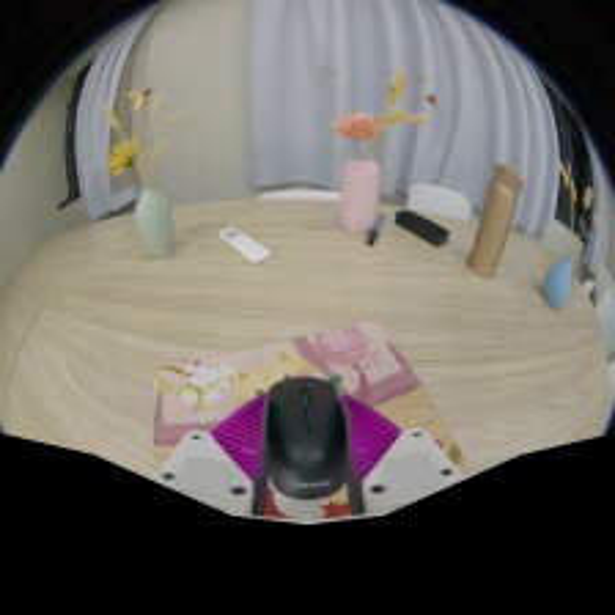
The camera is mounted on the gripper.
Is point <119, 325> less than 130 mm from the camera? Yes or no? no
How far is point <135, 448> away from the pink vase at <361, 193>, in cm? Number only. 47.8
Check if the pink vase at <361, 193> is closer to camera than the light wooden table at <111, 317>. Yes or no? no
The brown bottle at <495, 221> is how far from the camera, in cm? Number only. 29.0
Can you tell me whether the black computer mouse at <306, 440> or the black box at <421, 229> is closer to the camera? black computer mouse
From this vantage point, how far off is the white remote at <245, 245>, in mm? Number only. 395
